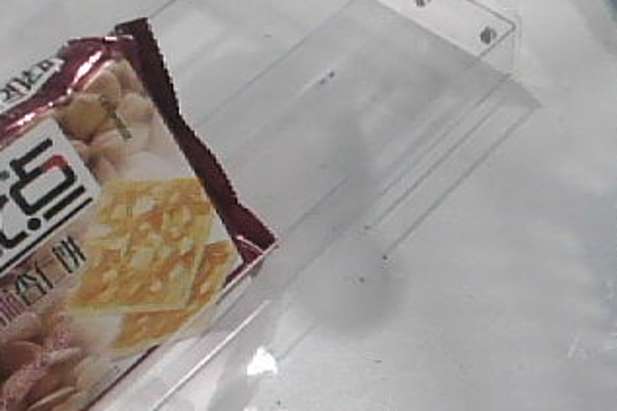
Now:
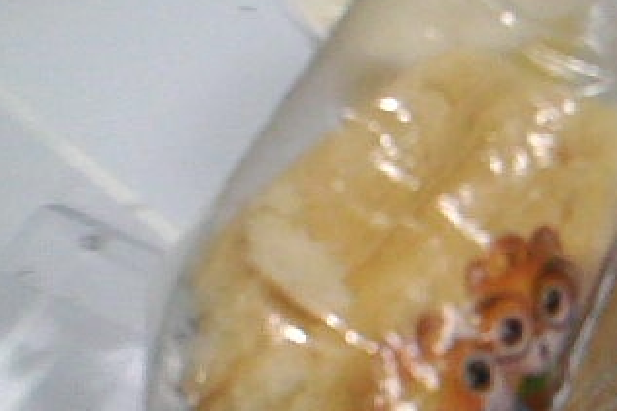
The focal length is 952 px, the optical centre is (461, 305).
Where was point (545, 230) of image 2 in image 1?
out of view
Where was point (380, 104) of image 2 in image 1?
out of view
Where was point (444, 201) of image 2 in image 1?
out of view
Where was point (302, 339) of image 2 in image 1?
out of view
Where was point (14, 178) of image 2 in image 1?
out of view
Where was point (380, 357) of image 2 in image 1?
out of view
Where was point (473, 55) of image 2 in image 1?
out of view
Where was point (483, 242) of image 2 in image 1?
out of view
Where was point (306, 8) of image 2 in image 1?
out of view
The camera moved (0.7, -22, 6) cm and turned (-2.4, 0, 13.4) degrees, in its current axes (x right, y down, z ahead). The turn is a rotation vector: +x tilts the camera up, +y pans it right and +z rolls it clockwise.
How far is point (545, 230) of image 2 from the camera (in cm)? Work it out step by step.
In image 1: out of view, so can't triangulate
Estimated depth: about 10.6 cm
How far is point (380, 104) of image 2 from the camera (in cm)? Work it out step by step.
In image 1: out of view, so can't triangulate
Estimated depth: about 11.8 cm
